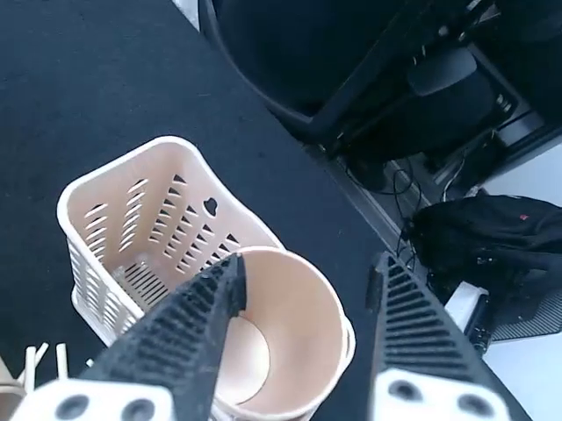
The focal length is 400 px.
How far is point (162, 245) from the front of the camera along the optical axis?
0.306 metres

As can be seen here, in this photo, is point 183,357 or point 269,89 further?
point 269,89

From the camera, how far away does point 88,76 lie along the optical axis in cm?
38.4

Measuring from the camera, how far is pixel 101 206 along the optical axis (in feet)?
0.694

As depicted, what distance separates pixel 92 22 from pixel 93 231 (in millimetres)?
290

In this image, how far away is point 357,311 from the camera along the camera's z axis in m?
0.385

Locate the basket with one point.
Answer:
[89, 254]

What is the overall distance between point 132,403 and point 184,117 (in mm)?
360

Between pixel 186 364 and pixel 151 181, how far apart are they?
0.536 feet

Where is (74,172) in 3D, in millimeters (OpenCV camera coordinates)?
(-170, -27, 337)

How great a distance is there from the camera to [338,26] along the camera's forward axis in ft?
2.036

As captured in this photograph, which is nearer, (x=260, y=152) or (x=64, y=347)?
(x=64, y=347)

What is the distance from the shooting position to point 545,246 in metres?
0.821

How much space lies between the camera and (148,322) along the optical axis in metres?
0.097

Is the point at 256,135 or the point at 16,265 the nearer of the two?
the point at 16,265

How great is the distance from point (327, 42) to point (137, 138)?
15.67 inches

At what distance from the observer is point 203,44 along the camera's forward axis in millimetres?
456

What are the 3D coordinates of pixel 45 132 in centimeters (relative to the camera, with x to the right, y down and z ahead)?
(-19.7, -6.1, 34.2)
